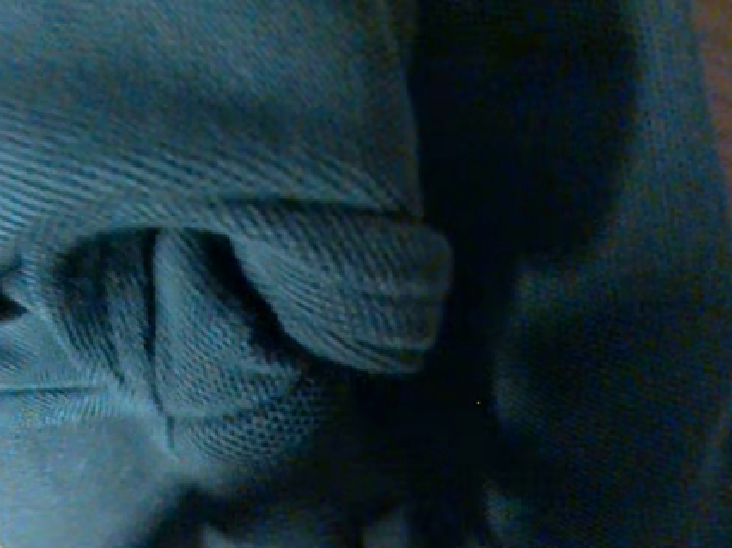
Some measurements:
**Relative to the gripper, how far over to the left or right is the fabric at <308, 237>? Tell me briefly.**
Just about 0.3 cm to the right.

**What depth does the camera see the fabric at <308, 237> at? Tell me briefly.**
Somewhere near 7.9 cm.

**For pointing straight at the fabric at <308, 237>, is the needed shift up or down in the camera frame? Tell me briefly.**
Needs to go up.

